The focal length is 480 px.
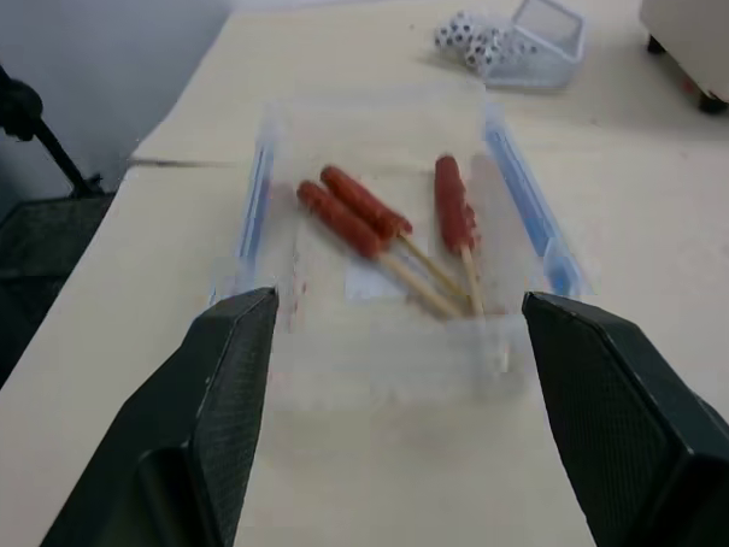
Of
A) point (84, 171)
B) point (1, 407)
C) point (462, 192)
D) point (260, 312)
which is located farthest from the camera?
point (84, 171)

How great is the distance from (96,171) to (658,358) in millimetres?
936

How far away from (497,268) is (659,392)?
0.639 ft

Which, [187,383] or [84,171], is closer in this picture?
[187,383]

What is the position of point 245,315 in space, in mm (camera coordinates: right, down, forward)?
(-20, 7, 80)

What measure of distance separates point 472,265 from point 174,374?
20.6 cm

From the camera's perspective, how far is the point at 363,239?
27.0 cm

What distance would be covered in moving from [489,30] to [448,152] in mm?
186

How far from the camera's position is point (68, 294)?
0.272 metres

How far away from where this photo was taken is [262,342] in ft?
0.293

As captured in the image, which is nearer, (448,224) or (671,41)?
(448,224)

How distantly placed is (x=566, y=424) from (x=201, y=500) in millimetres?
59

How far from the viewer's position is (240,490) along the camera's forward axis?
0.073 metres

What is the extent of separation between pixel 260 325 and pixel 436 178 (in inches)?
9.18

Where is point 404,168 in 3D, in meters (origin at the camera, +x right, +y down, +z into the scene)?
(0.026, -0.071, 0.321)

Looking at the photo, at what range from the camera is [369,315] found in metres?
0.245

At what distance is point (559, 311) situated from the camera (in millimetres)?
87

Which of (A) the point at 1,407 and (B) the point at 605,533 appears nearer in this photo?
(B) the point at 605,533

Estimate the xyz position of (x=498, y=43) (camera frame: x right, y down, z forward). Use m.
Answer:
(0.117, -0.202, 0.417)

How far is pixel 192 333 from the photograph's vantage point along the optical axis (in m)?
0.073

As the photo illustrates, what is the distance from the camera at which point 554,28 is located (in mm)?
438

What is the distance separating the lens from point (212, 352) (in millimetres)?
68

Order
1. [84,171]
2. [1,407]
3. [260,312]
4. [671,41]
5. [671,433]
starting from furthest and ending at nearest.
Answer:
[84,171]
[671,41]
[1,407]
[260,312]
[671,433]
